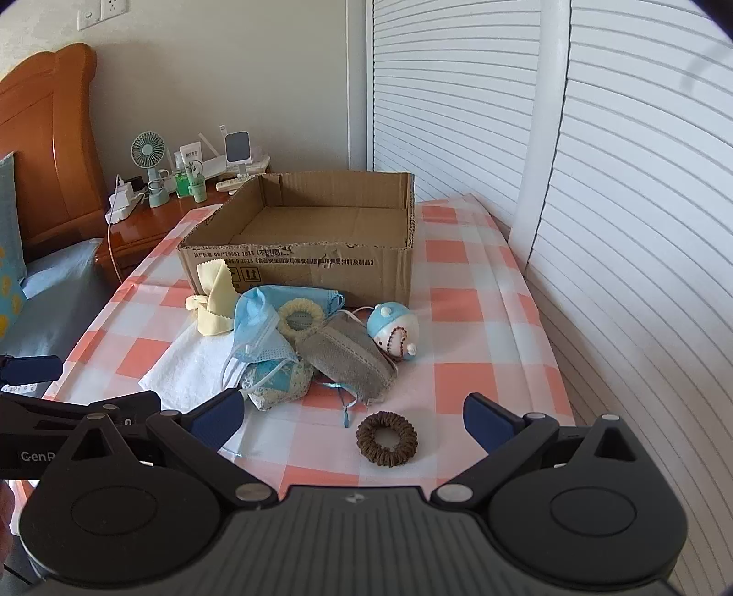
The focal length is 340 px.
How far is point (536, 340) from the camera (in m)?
0.317
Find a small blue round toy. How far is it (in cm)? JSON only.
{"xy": [393, 328], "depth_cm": 28.9}
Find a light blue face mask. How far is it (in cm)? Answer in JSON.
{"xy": [258, 340], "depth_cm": 25.5}
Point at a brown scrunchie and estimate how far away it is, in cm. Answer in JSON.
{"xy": [378, 454], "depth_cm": 23.0}
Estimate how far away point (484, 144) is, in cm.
52.1
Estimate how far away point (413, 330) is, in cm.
29.3
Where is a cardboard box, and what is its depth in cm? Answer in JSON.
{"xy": [337, 230], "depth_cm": 46.9}
